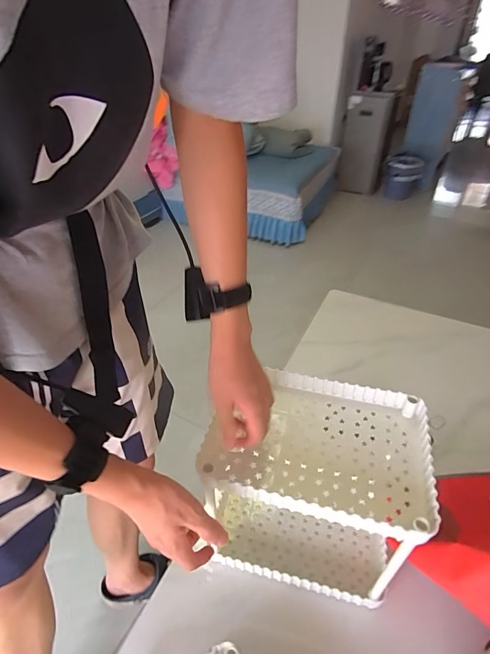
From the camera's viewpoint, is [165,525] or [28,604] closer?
[165,525]

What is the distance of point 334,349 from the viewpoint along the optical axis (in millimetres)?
1158

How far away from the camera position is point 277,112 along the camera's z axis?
315 mm

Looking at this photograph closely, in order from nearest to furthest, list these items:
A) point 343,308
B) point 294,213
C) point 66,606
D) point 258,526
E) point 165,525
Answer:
point 165,525 → point 258,526 → point 66,606 → point 343,308 → point 294,213

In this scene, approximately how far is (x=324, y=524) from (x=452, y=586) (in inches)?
8.72

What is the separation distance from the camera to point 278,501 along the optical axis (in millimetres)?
451

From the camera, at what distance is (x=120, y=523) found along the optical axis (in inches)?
30.86

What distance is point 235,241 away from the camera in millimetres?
424

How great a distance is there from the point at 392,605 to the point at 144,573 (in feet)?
2.029

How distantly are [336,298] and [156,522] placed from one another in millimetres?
1013

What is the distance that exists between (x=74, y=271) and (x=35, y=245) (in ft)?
0.162

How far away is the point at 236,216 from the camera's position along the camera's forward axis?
0.417 meters

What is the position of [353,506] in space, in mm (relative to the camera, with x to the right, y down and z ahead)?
(132, 219, 467)

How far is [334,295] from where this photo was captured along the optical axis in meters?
1.278

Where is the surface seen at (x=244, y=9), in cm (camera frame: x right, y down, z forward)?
(0.0, -23.1, 27.9)

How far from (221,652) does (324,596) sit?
0.611 feet

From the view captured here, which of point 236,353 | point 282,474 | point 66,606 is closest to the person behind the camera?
point 236,353

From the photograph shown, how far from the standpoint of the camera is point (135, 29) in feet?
0.803

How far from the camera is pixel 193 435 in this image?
1.417 meters

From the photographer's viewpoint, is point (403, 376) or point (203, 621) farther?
point (403, 376)

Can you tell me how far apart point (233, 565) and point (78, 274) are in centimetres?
50.4

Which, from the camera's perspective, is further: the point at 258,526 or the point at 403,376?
the point at 403,376

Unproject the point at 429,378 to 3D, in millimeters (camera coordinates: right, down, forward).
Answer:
(516, 144, 1071)
